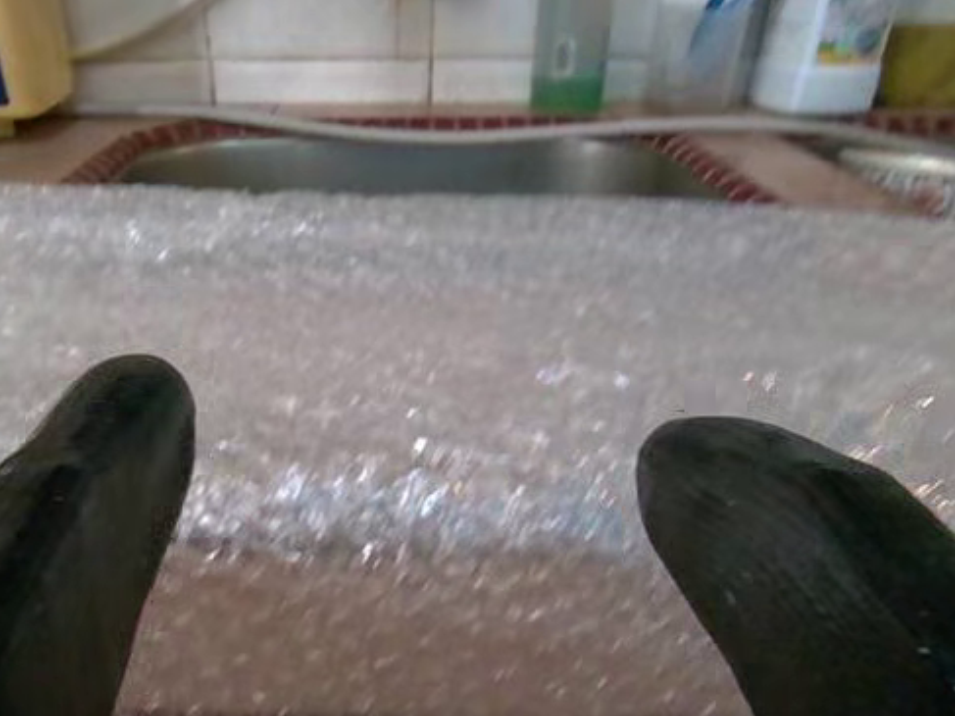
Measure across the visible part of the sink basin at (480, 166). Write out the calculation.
True size ~ 39.8 cm
Edges: (132, 161), (687, 170)
Apparent size = sqrt((687 - 132)**2 + (170 - 161)**2) = 555 px
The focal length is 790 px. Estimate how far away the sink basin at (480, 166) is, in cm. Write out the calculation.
Distance = focal length * true size / apparent size = 790 * 39.8 / 555 = 56.7 cm
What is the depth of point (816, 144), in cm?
57.5
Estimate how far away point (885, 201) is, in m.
0.43
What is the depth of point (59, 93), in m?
0.60
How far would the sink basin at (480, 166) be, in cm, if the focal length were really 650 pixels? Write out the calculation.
Distance = focal length * true size / apparent size = 650 * 39.8 / 555 = 46.6 cm
